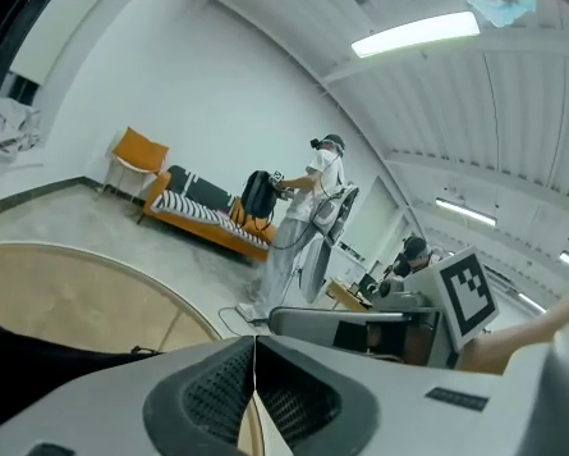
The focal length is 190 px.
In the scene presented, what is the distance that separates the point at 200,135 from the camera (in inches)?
82.08

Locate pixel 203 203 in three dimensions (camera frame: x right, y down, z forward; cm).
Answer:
(-99.8, -32.3, 225.5)

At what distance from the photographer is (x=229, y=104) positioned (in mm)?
2140

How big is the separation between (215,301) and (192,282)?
0.226 m

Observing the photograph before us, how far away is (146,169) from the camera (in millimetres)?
1655

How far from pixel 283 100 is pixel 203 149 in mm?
1314

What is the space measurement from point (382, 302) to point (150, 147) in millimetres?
2377

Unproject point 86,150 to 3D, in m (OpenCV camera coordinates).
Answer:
(-2.062, -0.882, 1.337)

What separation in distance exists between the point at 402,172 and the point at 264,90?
335.3 centimetres

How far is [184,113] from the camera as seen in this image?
1.907 metres

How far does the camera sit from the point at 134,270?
0.361m

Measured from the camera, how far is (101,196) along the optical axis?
149.3 centimetres

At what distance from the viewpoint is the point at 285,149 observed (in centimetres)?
271.1

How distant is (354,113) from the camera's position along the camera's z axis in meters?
2.965

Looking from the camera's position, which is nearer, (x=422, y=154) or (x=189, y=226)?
(x=189, y=226)

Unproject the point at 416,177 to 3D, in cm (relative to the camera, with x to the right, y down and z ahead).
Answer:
(281.5, -107.7, 376.7)

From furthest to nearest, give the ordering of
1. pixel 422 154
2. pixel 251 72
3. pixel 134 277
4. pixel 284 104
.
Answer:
pixel 422 154 > pixel 284 104 > pixel 251 72 > pixel 134 277

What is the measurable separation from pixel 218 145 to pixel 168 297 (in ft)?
7.491

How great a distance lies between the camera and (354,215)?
12.902 feet

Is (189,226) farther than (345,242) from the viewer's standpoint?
No

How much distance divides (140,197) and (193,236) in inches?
32.79

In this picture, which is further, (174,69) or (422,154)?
(422,154)

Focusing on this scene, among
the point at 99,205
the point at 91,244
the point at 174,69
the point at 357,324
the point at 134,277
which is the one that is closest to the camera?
the point at 357,324
